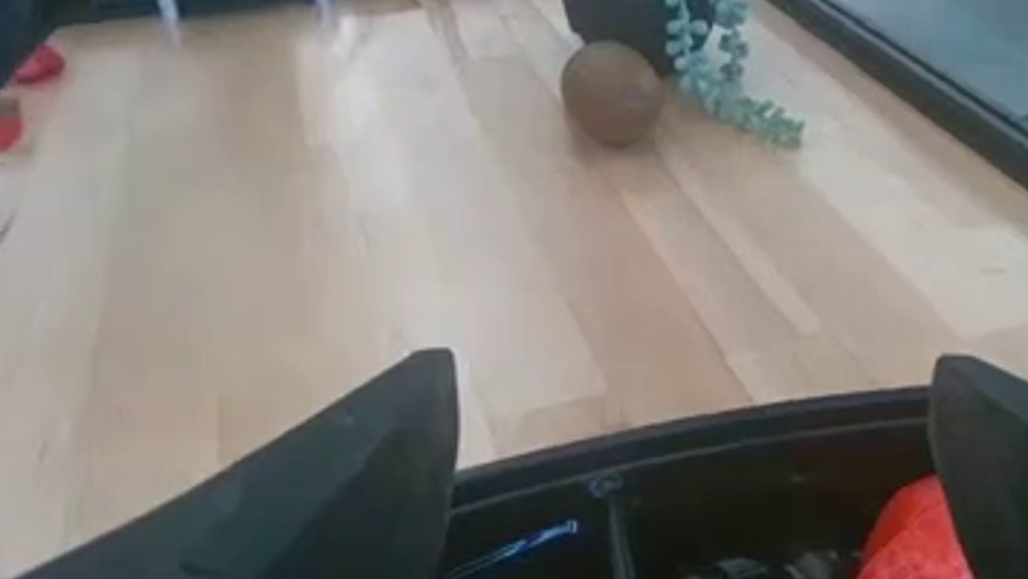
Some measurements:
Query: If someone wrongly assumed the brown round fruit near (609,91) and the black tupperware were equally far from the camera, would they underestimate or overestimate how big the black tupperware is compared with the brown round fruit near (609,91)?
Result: overestimate
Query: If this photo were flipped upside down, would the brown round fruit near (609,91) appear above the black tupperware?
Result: no
